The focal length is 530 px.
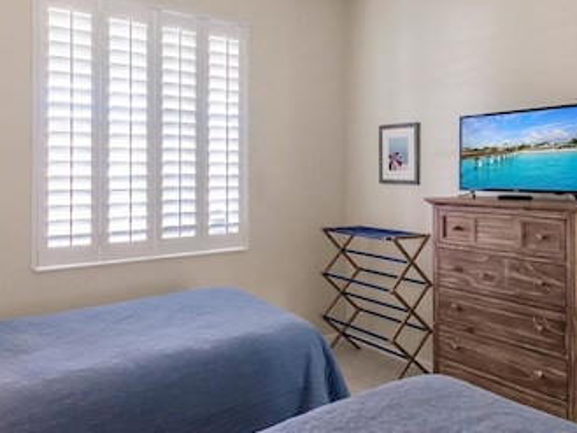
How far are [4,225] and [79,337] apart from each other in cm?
93

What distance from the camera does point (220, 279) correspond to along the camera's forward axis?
386 cm

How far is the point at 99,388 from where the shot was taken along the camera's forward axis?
2.16 metres

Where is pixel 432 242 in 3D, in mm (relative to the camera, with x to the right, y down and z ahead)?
(931, 162, 3359)

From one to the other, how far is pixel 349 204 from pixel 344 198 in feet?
0.23

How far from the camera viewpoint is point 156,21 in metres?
3.43

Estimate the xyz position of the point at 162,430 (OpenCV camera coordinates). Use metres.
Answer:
(-0.50, 0.85, 2.24)

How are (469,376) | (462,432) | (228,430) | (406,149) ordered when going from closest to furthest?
(462,432) → (228,430) → (469,376) → (406,149)

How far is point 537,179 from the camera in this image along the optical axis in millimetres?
2641

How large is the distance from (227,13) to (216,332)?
7.57 feet

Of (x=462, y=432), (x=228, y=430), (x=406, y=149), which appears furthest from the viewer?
(x=406, y=149)

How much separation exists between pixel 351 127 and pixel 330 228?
0.89 metres

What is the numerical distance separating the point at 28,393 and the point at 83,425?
0.23 m

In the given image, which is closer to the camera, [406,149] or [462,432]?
[462,432]

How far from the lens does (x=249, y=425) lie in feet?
7.98

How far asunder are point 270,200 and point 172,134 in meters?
0.92

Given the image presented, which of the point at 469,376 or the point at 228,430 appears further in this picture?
the point at 469,376

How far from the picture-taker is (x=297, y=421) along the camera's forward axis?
1.61 metres

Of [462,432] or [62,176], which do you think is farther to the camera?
[62,176]

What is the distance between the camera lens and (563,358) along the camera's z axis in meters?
2.45

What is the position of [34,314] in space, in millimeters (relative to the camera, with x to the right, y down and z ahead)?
(-1452, 552, 3201)

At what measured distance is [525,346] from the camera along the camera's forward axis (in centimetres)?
261

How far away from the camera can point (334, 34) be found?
428 centimetres
